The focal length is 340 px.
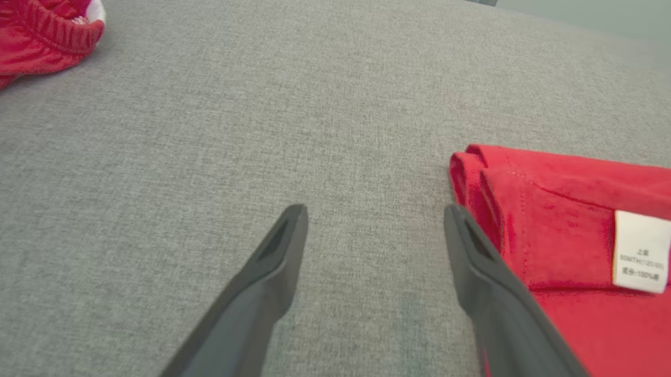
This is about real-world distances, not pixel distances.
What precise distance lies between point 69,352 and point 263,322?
0.285 ft

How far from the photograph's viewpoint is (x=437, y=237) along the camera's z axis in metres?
0.146

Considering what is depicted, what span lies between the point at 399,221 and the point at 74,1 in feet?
0.761

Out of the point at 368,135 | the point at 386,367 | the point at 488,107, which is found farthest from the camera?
the point at 488,107

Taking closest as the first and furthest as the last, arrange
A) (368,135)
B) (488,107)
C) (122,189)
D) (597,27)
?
1. (122,189)
2. (368,135)
3. (488,107)
4. (597,27)

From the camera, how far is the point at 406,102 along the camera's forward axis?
0.202 metres

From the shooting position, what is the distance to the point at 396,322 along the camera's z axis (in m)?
0.125

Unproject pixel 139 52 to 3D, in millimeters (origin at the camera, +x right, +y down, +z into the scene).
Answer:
(-117, -82, 214)

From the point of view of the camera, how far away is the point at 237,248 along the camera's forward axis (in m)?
0.139

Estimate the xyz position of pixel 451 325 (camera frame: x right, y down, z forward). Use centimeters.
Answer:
(4.4, 5.2, 12.6)

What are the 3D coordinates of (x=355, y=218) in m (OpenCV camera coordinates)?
(0.009, 0.013, 0.150)

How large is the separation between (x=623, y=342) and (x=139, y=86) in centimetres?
25.5

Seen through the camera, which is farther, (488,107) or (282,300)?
(488,107)

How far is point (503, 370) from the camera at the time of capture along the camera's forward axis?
63 mm

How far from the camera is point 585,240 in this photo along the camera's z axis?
0.418 ft

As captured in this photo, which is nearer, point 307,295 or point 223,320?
point 223,320

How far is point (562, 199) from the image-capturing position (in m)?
0.132

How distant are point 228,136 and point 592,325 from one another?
178 millimetres

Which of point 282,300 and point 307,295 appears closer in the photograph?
point 282,300

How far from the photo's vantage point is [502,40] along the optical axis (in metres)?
0.278

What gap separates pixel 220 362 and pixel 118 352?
0.256 ft

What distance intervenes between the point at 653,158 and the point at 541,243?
0.139 meters

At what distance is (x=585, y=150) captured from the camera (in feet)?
0.622
